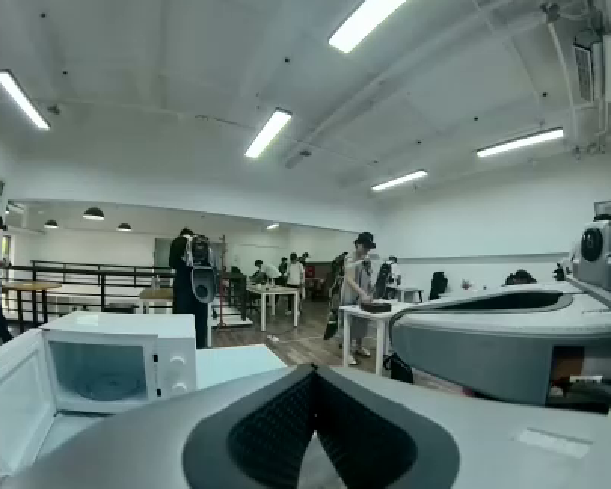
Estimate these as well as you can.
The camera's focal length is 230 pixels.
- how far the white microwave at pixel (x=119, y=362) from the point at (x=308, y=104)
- around 3.68 m
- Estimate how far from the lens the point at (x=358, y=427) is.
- around 0.07 m
